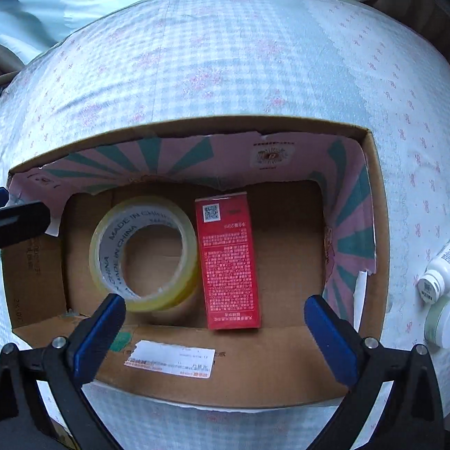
(1) From the open cardboard box at (247, 370), which vertical direction in the image leads to the red carton at (230, 263)? Say up or down. Format: JSON
Solution: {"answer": "up"}
(2) Does the red carton at (230, 263) have a width larger than 5 centimetres? Format: JSON
Solution: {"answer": false}
